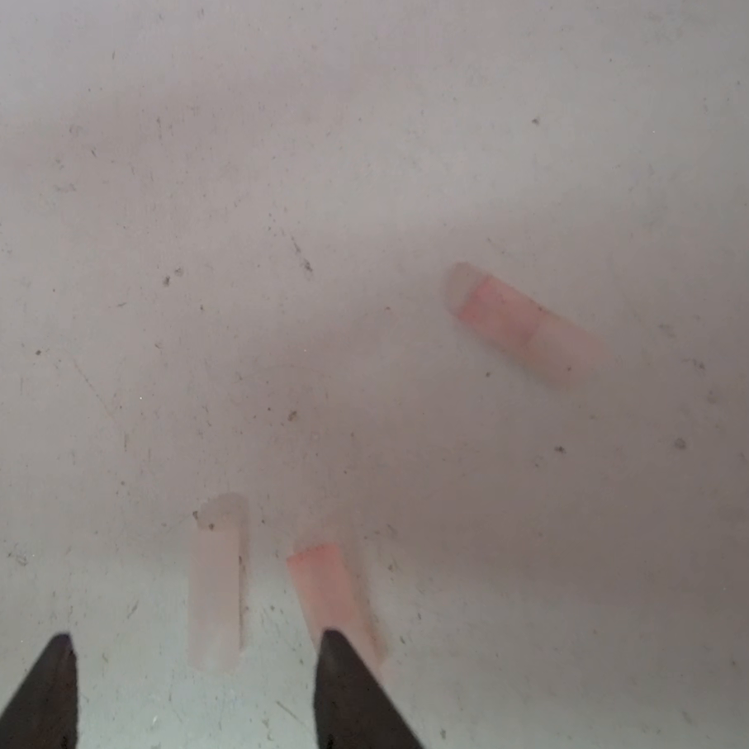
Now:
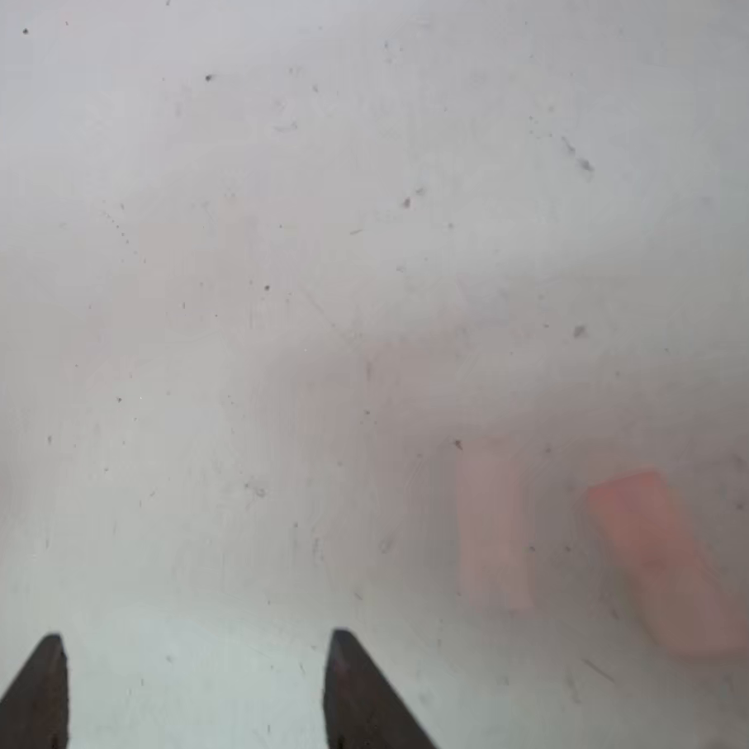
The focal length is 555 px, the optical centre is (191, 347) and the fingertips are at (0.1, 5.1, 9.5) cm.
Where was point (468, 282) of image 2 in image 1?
[212, 363]
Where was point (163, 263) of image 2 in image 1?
out of view
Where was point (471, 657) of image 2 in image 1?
[194, 708]
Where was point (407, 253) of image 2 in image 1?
[164, 331]
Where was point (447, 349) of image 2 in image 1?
[191, 425]
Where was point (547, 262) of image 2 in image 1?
[274, 350]
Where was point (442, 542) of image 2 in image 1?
[177, 605]
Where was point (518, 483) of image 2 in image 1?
[239, 550]
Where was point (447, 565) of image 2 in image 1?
[179, 626]
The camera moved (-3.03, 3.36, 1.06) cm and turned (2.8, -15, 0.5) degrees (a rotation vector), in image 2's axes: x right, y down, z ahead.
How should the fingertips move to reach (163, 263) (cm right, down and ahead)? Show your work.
In image 1: out of view, so can't triangulate
Estimated depth ≈ 23.6 cm
Right of the camera ≈ -1.2 cm
Down from the camera ≈ -3.4 cm
Offset = (right, down, depth) - fingertips = (-1.2, -3.4, 23.6) - (0.1, 5.1, 9.5) = (-1.3, -8.5, 14.1) cm
If I closed now, would that point be between the fingertips? no
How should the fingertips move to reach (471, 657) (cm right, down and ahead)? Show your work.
In image 1: (194, 708)
Lens distortion: small
With the camera's turn undone = (194, 708) rotated by (-2.8, 15, -0.5) degrees = (349, 762)
Disparity in x = 349 - 471 = -122 px
Pixels from centre = 349 - 191 = 158 px
Depth = (focal length × move right - pixels from centre × move ahead) / disparity = (555 × (-3.03) - 158 × 1.06) / (-122) = (-1681.65 - 167.48) / (-122) = -1849.13 / (-122) = 15.2 cm
Right of the camera ≈ 7.7 cm
Down from the camera ≈ 7.9 cm
Offset = (right, down, depth) - fingertips = (7.7, 7.9, 15.2) - (0.1, 5.1, 9.5) = (7.6, 2.8, 5.7) cm
If I closed now, would that point be between the fingertips? no
